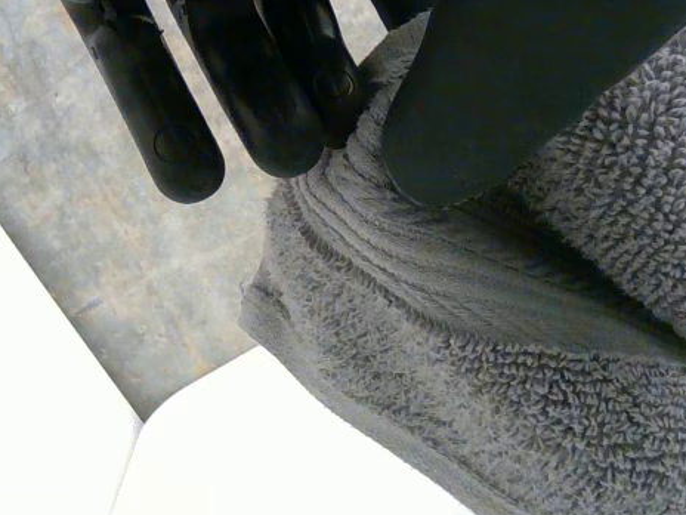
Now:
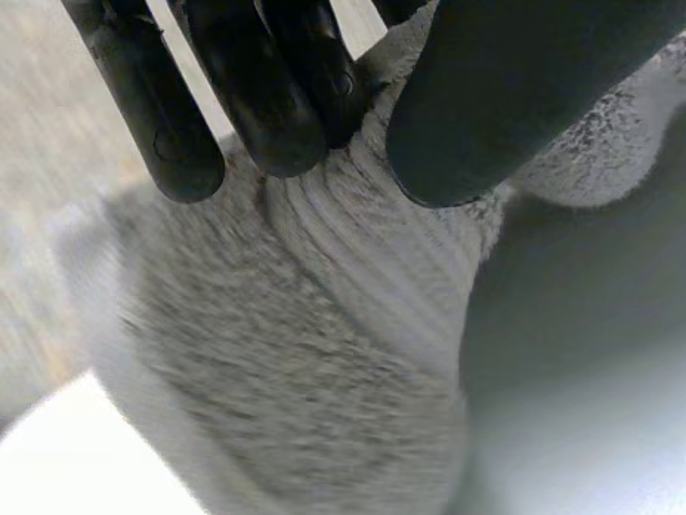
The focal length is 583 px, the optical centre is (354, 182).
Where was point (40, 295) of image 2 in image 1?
[184, 291]
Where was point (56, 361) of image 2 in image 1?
[195, 352]
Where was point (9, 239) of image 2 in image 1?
[160, 239]
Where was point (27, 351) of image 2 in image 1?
[171, 341]
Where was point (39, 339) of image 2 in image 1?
[181, 331]
